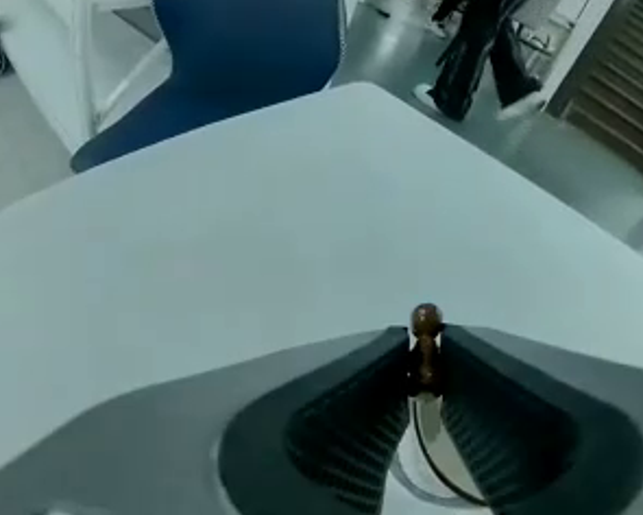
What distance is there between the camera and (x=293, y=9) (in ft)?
1.97

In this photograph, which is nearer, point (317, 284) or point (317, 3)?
point (317, 284)

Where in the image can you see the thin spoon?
[426, 321]

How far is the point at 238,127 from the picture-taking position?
0.37 metres

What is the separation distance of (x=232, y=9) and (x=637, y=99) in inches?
129.38

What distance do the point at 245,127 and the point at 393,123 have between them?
0.23 metres

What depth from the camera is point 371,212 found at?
1.122 ft

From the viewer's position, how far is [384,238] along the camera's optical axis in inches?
12.81

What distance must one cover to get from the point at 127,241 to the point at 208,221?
6.6 centimetres

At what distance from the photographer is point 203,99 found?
75.8cm

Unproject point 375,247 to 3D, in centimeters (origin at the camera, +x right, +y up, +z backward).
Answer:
(5.1, 0.9, -31.7)

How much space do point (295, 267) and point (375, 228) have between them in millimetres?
95

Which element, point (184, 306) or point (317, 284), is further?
point (317, 284)

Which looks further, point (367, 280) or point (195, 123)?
point (195, 123)

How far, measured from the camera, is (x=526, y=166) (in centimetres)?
157.3

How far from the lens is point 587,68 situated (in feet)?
5.21

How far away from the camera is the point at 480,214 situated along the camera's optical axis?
380 millimetres

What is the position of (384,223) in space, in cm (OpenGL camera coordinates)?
(6.4, 3.4, -33.7)
